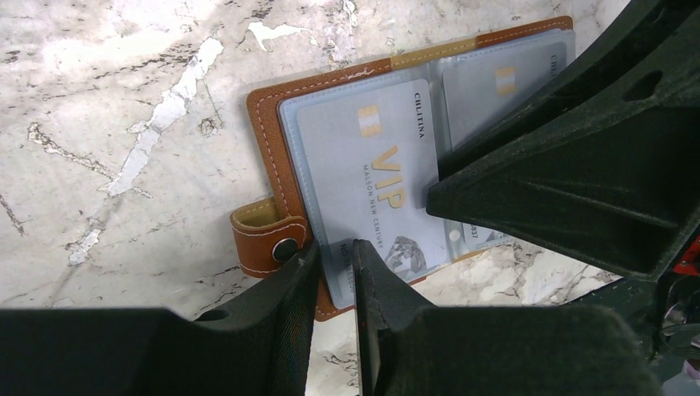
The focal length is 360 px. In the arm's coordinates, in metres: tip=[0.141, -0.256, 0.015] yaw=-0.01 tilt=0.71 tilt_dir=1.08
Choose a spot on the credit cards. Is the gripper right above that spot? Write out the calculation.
Credit cards: at (371, 177)
Spot straight below the gripper: (336, 247)
Gap right in the picture ≈ 0.015 m
Gap up in the picture ≈ 0.029 m
Picture right, in the arm's axes = (cos(yaw), sin(yaw)) = (cos(-0.01), sin(-0.01)) = (1.000, -0.010)
Picture up, in the arm's axes = (-sin(yaw), cos(yaw)) = (0.010, 1.000)
Move = gap right * picture right + gap up * picture up = 0.015 * (1.000, -0.010) + 0.029 * (0.010, 1.000) = (0.015, 0.029) m
Goal = tip + move = (0.141, -0.256) + (0.015, 0.029) = (0.156, -0.227) m
Distance to move = sqrt(0.015^2 + 0.029^2) = 0.033 m
Lined up (within 0.02 m)? 0.033 >= 0.02, so no
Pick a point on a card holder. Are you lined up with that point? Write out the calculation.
Card holder: at (264, 140)
Spot straight below the gripper: (336, 247)
Gap right in the picture ≈ -0.026 m
Gap up in the picture ≈ 0.045 m
Picture right, in the arm's axes = (cos(yaw), sin(yaw)) = (cos(-0.01), sin(-0.01)) = (1.000, -0.010)
Picture up, in the arm's axes = (-sin(yaw), cos(yaw)) = (0.010, 1.000)
Move = gap right * picture right + gap up * picture up = -0.026 * (1.000, -0.010) + 0.045 * (0.010, 1.000) = (-0.026, 0.045) m
Goal = tip + move = (0.141, -0.256) + (-0.026, 0.045) = (0.115, -0.211) m
Distance to move = sqrt((-0.026)^2 + 0.045^2) = 0.052 m
Lined up (within 0.02 m)? 0.052 >= 0.02, so no
